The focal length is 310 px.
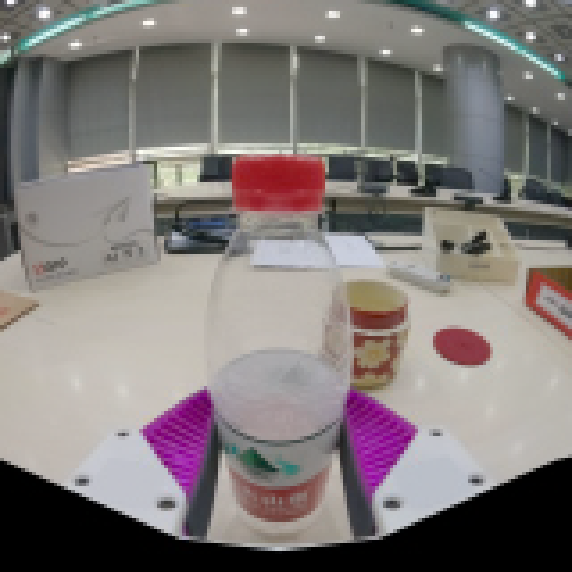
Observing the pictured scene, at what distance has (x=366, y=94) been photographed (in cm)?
480.3

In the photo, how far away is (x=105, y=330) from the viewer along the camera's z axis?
1.306 feet

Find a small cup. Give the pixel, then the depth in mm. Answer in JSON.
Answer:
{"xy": [377, 327], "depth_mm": 282}

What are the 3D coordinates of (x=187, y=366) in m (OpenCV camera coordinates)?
(-0.114, 0.095, 0.344)

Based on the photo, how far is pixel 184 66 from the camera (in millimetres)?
3862

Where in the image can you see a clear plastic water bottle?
(277,352)

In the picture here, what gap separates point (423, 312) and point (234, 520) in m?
0.41

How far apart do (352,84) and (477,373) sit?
228.25 inches

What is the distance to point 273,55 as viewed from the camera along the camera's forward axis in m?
4.16

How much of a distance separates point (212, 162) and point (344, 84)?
9.114ft

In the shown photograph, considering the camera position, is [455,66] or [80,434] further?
[455,66]

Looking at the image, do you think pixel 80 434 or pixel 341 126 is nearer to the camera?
pixel 80 434

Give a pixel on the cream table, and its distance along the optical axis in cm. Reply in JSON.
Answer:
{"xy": [94, 370], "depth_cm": 31.6}

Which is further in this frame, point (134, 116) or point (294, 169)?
point (134, 116)

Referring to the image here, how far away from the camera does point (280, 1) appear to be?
2.48m

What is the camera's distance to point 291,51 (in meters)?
4.18

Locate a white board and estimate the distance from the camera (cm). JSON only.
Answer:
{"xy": [87, 227], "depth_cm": 53.3}

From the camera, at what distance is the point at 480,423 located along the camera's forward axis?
0.800 feet

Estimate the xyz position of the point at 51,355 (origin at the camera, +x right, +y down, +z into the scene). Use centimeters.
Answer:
(-31.5, 10.0, 32.5)

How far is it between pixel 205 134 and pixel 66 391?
198.22 inches

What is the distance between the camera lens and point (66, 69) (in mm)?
3125
